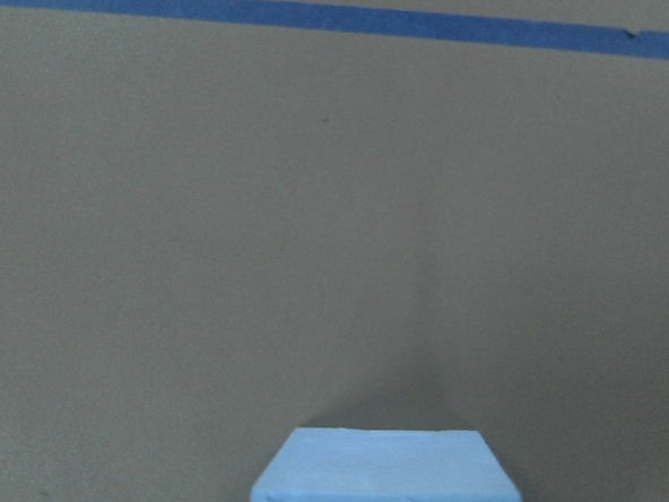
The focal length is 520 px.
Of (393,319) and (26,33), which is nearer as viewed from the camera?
(393,319)

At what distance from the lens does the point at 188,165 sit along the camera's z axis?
19.6 centimetres

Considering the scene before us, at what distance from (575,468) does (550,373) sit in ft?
0.10

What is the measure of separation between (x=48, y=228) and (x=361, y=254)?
11.9 centimetres

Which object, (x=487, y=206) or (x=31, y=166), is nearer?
(x=487, y=206)

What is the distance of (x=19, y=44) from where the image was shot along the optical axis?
208mm

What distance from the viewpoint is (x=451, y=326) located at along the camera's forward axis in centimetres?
18.0

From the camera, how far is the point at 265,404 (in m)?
0.18

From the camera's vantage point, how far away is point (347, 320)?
18.4cm

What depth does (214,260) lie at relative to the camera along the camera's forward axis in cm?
19.1

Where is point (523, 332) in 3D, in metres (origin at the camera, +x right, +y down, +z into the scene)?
(0.064, 0.028, 0.177)

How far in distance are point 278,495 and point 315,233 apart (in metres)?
0.09

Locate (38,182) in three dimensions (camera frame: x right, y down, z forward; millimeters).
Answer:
(-112, -26, 202)

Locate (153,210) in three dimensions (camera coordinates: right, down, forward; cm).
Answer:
(-6.7, -1.5, 19.6)

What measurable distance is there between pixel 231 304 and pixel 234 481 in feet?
0.20

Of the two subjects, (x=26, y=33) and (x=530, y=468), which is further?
(x=26, y=33)

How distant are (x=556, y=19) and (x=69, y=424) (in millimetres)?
228

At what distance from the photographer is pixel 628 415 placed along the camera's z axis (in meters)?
0.17

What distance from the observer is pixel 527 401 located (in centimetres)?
17.5

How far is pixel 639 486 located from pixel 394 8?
0.607 feet

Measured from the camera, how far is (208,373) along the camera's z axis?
0.19 metres
